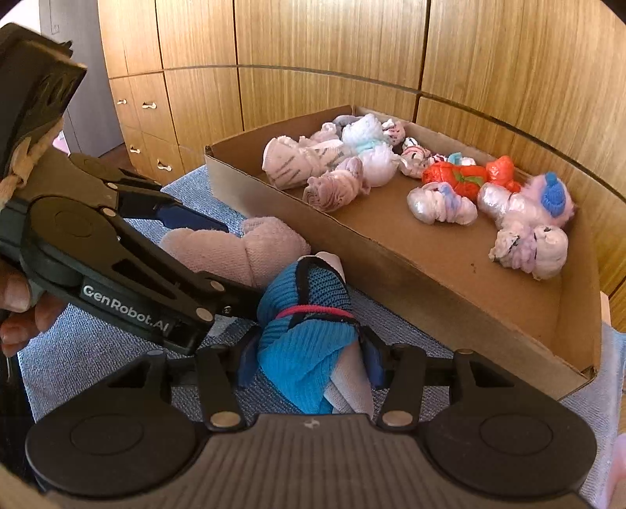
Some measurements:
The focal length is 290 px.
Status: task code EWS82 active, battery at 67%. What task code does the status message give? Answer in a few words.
Task code EWS82

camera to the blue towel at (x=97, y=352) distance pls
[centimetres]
about 14.1 centimeters

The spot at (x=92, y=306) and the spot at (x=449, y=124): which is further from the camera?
the spot at (x=449, y=124)

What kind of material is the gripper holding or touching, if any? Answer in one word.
Fabric

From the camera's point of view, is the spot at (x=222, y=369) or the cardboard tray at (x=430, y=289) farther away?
the cardboard tray at (x=430, y=289)

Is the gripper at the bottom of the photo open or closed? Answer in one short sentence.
Its jaws are partly closed, with something between them.

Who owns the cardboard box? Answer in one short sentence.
The photo doesn't show who owns the box, so I can't tell.

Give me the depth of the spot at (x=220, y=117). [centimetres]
about 50.9 centimeters

